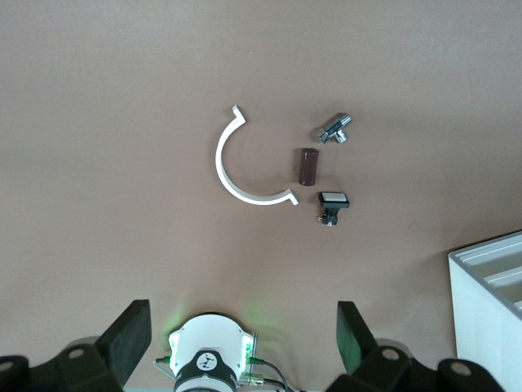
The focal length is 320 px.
range to the dark cylinder from gripper tips	402 millimeters
